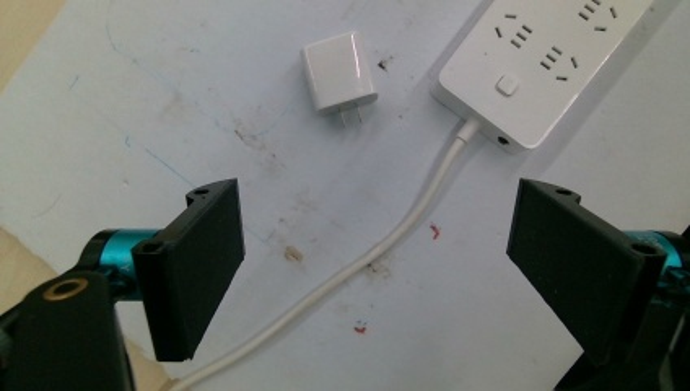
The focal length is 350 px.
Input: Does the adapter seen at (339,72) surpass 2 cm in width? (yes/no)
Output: yes
